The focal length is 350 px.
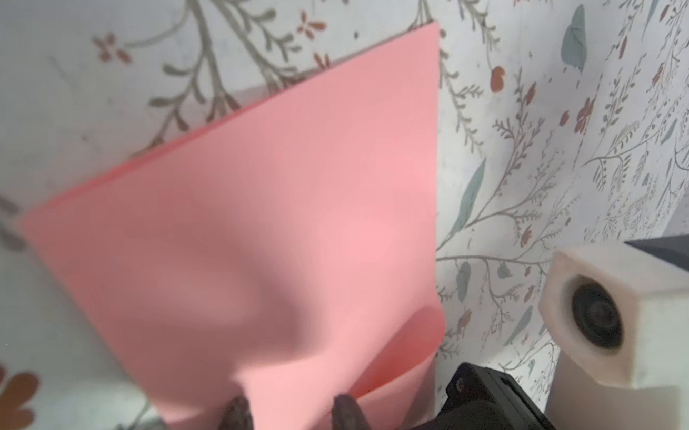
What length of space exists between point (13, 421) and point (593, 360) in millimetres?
145

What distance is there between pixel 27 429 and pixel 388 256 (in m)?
0.09

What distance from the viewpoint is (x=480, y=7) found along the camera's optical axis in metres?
0.10

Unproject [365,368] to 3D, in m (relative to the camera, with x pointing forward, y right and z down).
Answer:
(0.127, 0.006, 0.051)

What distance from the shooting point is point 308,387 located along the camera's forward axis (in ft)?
0.35

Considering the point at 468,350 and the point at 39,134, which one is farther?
the point at 468,350

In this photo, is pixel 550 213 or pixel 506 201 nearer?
pixel 506 201

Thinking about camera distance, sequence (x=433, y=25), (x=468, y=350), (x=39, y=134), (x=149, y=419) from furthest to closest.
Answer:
(x=468, y=350), (x=433, y=25), (x=149, y=419), (x=39, y=134)

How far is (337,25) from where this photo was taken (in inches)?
2.92

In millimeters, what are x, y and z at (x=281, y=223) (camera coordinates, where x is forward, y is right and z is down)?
(79, -15, 2)

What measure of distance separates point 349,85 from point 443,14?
0.115 ft

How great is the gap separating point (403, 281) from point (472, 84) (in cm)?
6.3

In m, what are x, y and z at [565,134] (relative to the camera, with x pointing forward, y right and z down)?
(0.181, 0.101, -0.036)

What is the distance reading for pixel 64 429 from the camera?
0.201 feet

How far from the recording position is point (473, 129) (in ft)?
0.41

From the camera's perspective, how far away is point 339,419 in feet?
0.28

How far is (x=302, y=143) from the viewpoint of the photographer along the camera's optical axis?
0.08m

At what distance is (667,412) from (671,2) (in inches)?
8.32

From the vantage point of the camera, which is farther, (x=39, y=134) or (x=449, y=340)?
(x=449, y=340)

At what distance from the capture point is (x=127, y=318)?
62mm

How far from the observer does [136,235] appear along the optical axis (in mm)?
58

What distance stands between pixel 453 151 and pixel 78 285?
0.11 m

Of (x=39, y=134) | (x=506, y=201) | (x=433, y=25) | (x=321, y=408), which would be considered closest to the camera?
(x=39, y=134)
